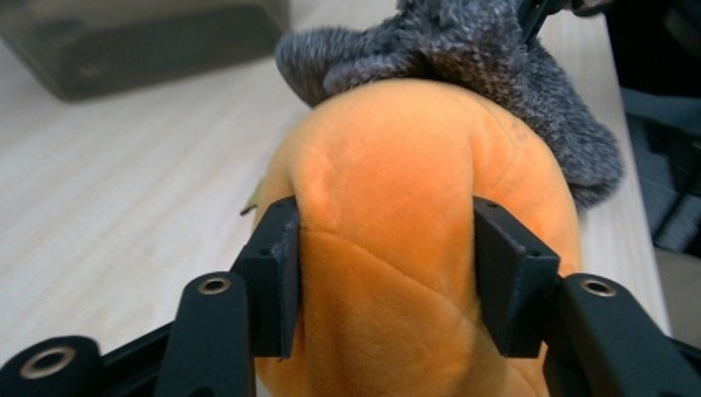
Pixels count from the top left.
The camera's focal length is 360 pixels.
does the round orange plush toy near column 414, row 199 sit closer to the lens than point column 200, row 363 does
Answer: no
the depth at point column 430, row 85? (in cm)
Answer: It's roughly 12.5 cm from the lens.
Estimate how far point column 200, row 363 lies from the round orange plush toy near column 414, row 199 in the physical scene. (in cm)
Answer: roughly 5.8 cm
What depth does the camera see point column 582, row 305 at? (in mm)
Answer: Depth: 60 mm.
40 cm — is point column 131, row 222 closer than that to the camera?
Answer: yes
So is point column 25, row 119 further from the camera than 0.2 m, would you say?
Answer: yes
